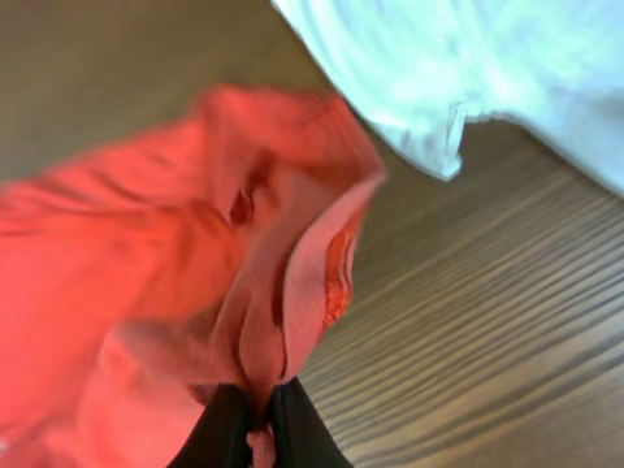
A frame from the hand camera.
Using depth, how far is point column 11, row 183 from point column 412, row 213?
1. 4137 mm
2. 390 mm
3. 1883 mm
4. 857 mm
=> 2.
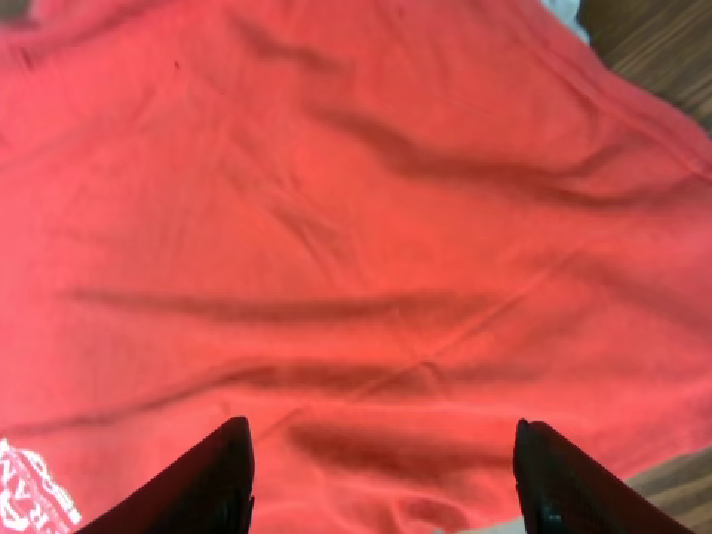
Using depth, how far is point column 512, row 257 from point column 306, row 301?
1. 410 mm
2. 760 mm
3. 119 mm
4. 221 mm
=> 3.
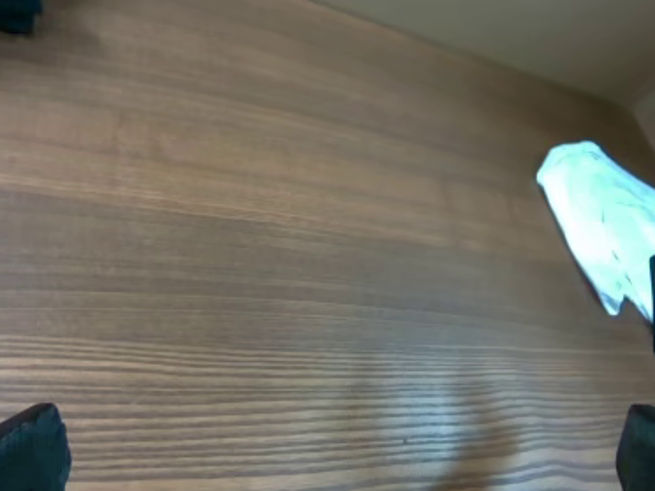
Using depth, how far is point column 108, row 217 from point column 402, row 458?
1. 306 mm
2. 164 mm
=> 1.
